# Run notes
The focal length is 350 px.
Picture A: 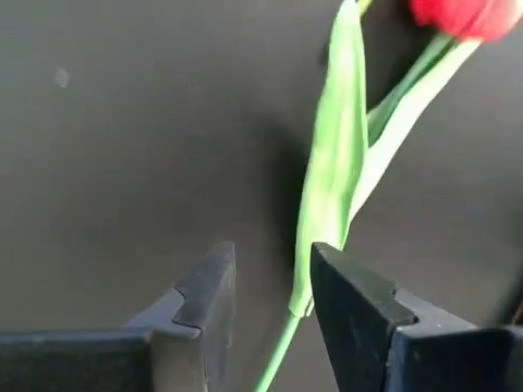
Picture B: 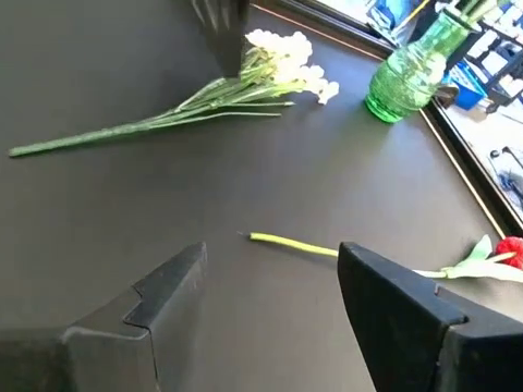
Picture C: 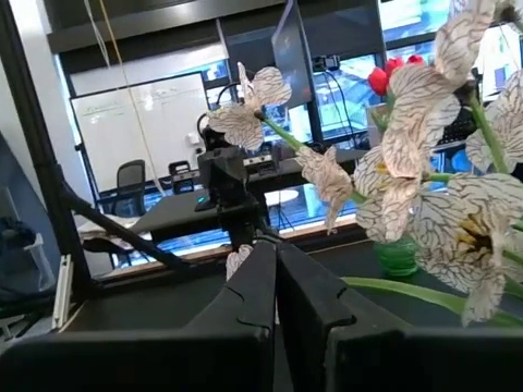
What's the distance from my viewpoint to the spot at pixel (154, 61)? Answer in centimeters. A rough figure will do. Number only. 325
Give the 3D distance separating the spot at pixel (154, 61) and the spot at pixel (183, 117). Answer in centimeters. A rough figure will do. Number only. 64
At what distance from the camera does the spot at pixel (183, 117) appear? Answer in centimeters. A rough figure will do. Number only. 312
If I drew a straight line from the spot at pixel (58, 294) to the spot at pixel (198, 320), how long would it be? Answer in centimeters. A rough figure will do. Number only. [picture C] 76
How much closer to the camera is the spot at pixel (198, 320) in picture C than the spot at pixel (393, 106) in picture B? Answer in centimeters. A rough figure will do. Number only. 37
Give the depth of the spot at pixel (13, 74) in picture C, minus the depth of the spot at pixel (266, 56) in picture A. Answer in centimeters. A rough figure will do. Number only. 56
